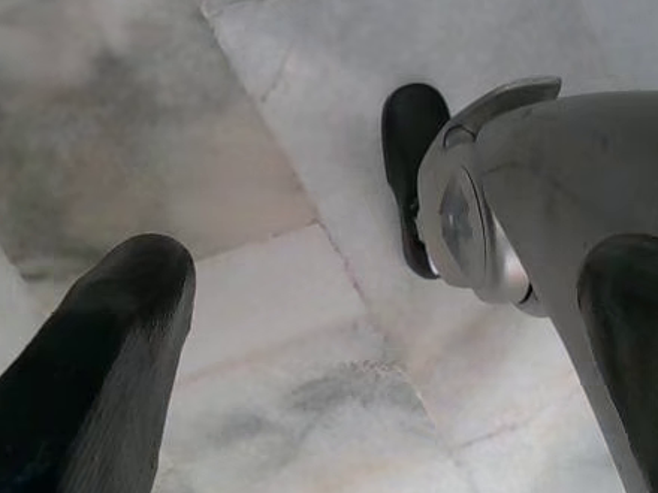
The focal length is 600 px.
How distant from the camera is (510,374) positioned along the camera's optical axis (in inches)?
24.39

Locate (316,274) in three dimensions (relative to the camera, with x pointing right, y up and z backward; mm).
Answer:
(-11, -28, -596)

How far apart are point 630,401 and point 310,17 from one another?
0.513m

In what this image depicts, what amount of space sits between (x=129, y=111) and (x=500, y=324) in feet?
1.373

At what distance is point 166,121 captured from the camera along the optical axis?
1.851 ft

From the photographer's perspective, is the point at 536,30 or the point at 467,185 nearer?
the point at 467,185

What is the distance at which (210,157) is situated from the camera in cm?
57.0

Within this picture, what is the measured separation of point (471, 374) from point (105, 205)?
1.327 ft

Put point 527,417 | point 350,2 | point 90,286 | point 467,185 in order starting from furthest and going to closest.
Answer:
point 527,417 > point 350,2 > point 467,185 > point 90,286

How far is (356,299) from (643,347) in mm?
523

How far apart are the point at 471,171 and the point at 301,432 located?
1.522 feet

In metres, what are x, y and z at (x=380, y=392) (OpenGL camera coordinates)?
(0.055, -0.152, -0.625)

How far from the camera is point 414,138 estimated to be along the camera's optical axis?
540mm

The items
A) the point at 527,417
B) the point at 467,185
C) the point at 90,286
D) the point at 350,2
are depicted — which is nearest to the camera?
the point at 90,286

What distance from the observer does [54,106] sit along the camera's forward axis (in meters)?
0.563

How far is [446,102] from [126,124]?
30.1 centimetres

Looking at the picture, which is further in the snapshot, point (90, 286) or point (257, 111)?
point (257, 111)

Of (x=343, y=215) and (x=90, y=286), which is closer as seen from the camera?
(x=90, y=286)

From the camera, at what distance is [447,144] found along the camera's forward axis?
0.274m

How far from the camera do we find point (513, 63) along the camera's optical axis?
550 mm

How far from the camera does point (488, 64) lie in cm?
55.0

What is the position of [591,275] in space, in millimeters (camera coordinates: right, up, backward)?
(43, -5, -96)

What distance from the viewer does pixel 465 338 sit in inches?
24.06
